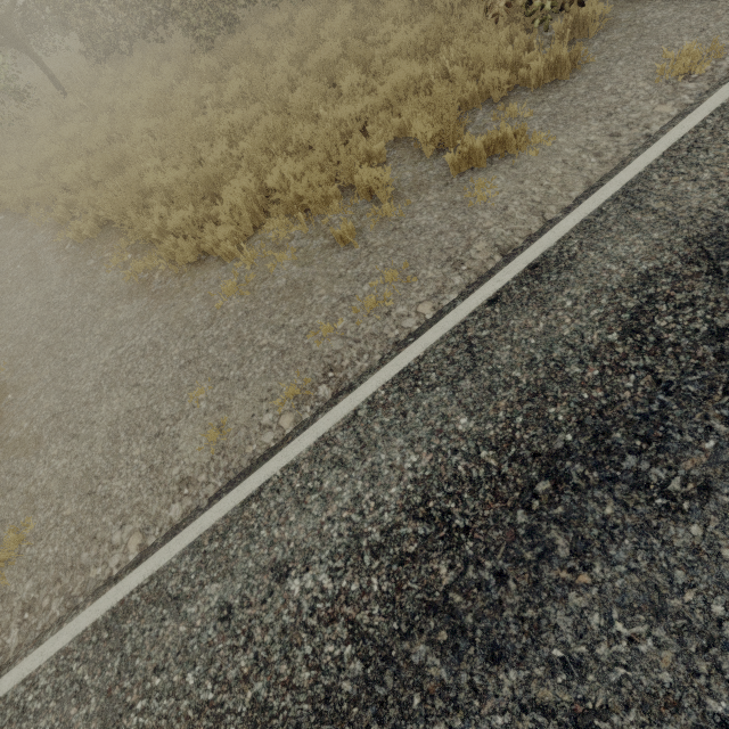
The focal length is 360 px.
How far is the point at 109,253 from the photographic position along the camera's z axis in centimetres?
743

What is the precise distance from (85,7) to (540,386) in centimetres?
1894

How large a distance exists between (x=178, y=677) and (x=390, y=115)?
25.1 ft

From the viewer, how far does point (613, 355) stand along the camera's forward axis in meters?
3.05

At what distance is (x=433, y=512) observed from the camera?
288 cm

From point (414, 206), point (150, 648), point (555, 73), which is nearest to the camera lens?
point (150, 648)

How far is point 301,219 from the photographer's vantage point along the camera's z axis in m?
5.35

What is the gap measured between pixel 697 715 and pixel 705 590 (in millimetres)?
632

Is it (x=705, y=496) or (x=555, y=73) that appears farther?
(x=555, y=73)

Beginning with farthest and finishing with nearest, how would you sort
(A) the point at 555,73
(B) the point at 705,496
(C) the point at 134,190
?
1. (C) the point at 134,190
2. (A) the point at 555,73
3. (B) the point at 705,496

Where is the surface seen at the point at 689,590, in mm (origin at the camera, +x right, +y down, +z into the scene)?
(1967, 1368, 2205)

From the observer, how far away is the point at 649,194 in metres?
3.78

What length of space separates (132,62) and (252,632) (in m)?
18.7

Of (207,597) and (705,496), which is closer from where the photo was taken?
(705,496)

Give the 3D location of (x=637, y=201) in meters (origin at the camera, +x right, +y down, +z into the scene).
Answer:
(2.84, -1.70, 3.79)

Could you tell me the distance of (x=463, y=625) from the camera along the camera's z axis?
2.46m

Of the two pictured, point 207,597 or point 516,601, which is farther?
point 207,597

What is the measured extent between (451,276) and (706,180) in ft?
8.54

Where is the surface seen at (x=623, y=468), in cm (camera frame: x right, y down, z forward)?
(186, 75, 262)

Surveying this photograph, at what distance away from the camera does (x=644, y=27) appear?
215 inches

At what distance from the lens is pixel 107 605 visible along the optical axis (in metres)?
3.39

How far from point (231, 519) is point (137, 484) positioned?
60.6 inches

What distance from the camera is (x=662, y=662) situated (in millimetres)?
2094
